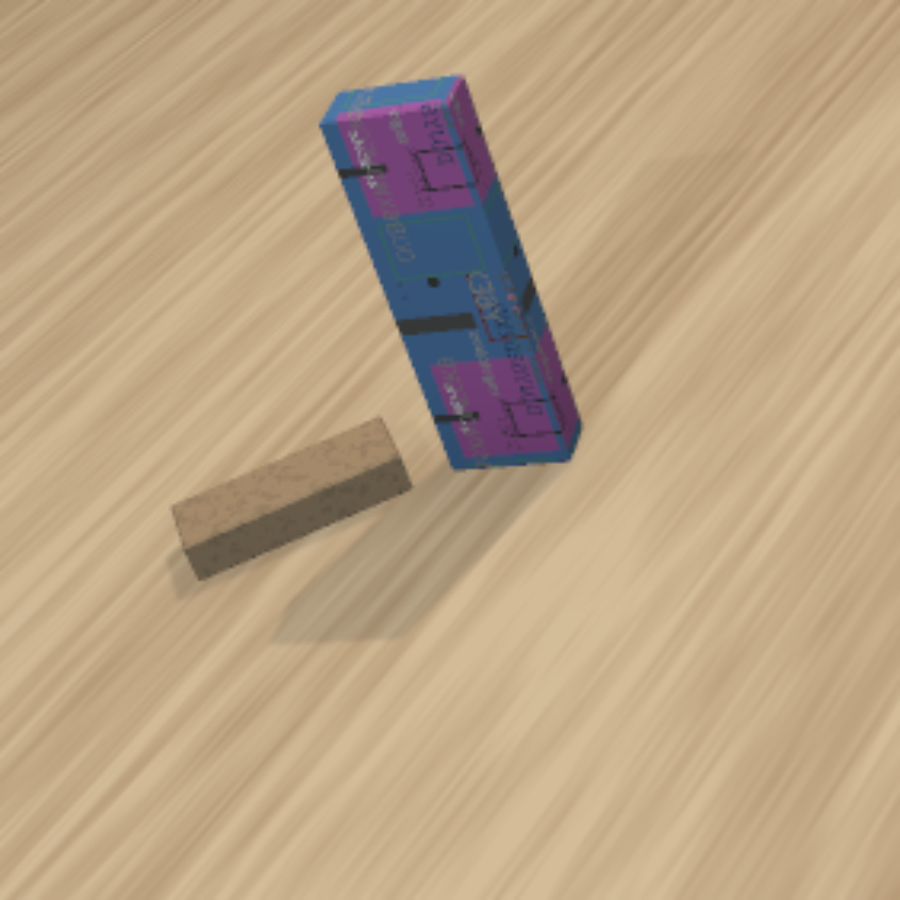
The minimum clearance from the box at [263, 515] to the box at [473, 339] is 11mm.
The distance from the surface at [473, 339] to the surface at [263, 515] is 69mm.
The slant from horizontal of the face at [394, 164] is 90°.
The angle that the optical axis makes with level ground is 34°.
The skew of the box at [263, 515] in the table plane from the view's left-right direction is 16°.
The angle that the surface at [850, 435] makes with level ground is 0°.
